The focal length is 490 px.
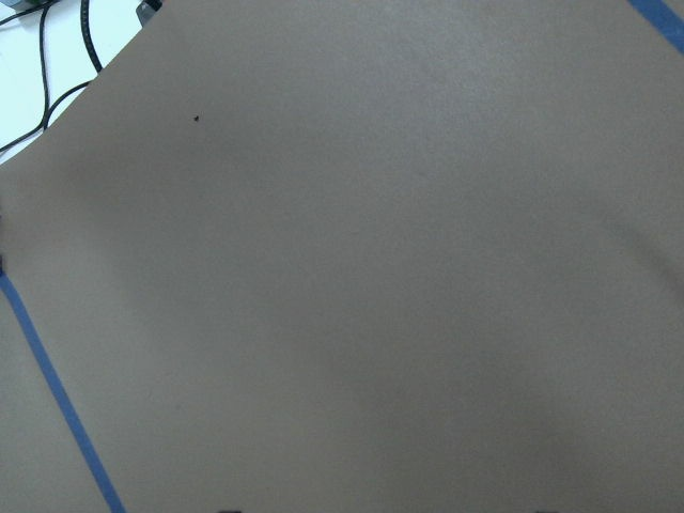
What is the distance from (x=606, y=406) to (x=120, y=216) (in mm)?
297

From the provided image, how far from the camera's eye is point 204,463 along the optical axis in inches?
11.36

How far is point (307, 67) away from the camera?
0.938 ft

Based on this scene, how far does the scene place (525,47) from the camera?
9.74 inches

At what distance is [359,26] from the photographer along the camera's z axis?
277 mm

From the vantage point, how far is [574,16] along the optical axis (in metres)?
0.241

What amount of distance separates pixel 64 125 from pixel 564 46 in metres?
0.318

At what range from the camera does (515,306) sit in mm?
240

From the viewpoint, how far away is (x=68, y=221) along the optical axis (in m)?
0.335

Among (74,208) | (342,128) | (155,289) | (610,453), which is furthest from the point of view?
(74,208)

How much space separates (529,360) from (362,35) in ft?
0.637

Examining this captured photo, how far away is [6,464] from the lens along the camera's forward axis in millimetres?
338

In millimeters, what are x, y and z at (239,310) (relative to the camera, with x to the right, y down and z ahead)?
(-60, 32, 288)

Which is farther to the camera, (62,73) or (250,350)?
(62,73)

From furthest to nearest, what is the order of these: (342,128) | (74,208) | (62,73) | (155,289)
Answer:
(62,73) → (74,208) → (155,289) → (342,128)

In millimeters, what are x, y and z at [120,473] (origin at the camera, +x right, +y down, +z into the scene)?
(-139, 137, 307)

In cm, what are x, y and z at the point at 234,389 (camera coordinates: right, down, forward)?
(-6.3, 7.8, 28.6)

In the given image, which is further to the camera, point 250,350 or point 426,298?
point 250,350

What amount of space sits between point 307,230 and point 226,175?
64mm

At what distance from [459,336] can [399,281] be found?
41mm

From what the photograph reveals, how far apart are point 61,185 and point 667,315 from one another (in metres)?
0.366

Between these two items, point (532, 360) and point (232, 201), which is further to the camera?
point (232, 201)

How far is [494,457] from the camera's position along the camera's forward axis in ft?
0.783
